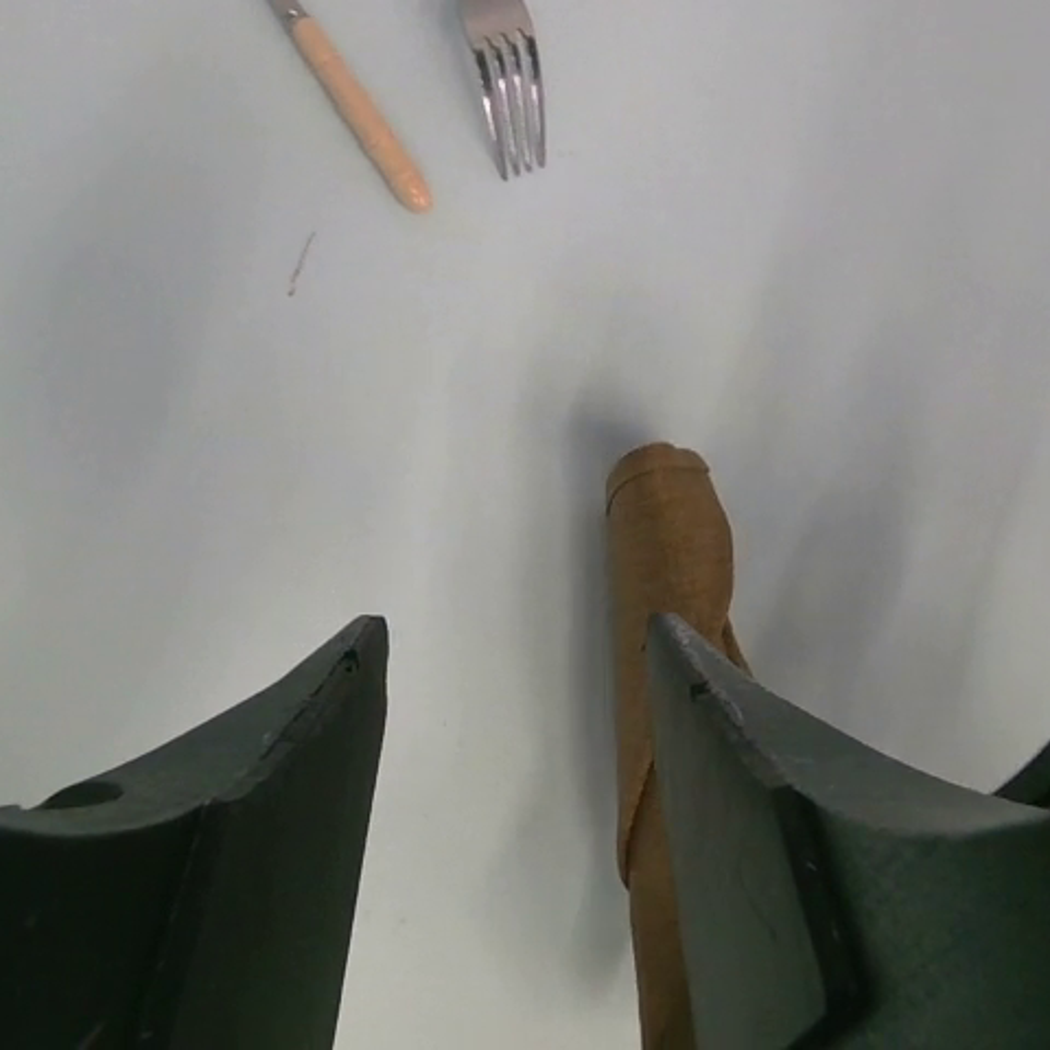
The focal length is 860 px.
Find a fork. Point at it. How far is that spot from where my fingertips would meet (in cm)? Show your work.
Where the fingertips would meet: pixel (509, 620), depth ≈ 14.9 cm
Fork: pixel (506, 88), depth ≈ 32.0 cm
Forward = object depth − fingertip depth = 32.0 − 14.9 = 17.1 cm
Right of the fingertips ≈ -0.3 cm
Down from the fingertips ≈ -17.8 cm
Total distance = √(forward² + right² + down²) = √(17.1² + (-0.3)² + (-17.8)²) = 24.7 cm
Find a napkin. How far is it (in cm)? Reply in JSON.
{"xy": [670, 537], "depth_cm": 29.5}
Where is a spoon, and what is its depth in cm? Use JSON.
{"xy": [353, 99], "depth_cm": 30.0}
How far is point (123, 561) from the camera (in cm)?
28.4
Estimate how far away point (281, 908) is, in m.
0.086
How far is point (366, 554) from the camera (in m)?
0.314
